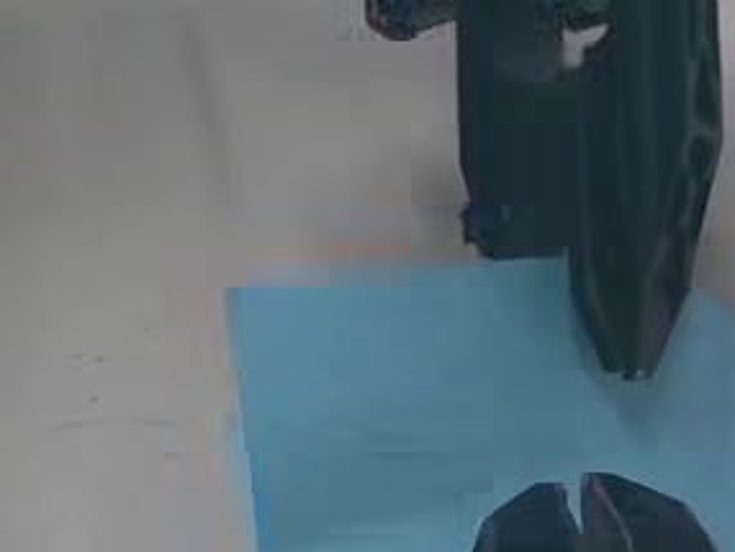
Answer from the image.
[INFO] the surface at (163, 214) depth value: 22 centimetres.
[INFO] the surface at (643, 47) observed depth: 16 centimetres.
[INFO] estimated depth of the surface at (687, 145): 16 centimetres.
